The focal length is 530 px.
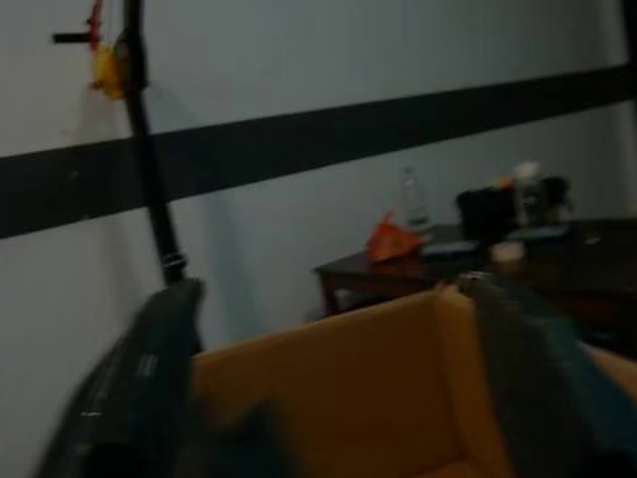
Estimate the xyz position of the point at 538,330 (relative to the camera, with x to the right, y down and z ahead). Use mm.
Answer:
(34, 14, 84)

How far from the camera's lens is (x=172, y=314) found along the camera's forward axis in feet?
0.299

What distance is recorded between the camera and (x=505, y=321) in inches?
3.62

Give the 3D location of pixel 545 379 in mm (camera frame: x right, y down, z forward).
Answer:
(33, 21, 79)

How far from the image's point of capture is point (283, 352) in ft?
2.653

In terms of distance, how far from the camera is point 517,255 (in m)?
1.299

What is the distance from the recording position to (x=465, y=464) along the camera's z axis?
841 mm

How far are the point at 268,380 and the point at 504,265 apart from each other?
71.6 centimetres

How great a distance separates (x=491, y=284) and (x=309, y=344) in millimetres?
734

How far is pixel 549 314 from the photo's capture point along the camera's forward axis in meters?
0.088

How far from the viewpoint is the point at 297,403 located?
0.818 meters

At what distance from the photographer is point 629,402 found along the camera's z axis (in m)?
0.075

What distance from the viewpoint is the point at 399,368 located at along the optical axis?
85.3 cm

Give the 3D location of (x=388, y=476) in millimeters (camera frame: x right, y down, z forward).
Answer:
(110, 376, 853)
